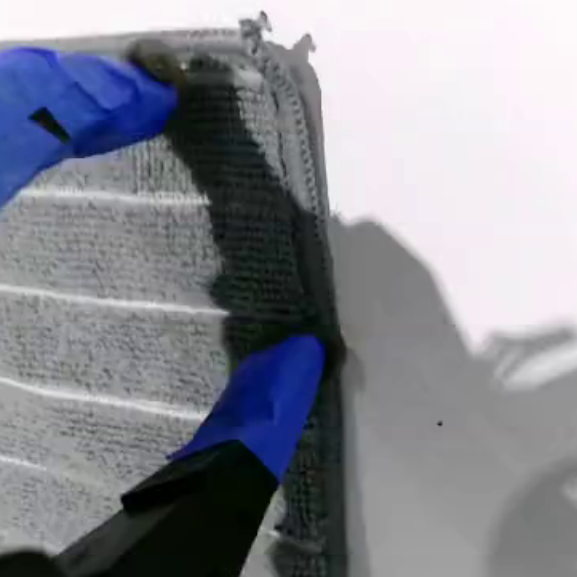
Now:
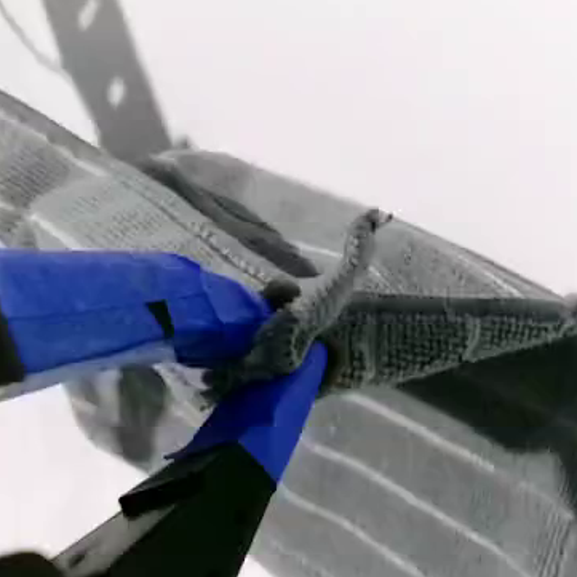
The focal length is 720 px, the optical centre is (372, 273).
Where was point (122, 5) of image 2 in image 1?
out of view
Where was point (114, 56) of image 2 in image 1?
out of view
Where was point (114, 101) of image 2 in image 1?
out of view
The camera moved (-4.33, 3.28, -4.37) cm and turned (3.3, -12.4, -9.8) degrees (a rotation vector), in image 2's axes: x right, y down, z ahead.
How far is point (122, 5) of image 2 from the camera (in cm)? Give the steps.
In image 1: out of view, so can't triangulate
Depth by eye ~ 34.2 cm
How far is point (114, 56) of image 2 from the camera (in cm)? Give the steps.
In image 1: out of view, so can't triangulate
Depth by eye ~ 35.0 cm
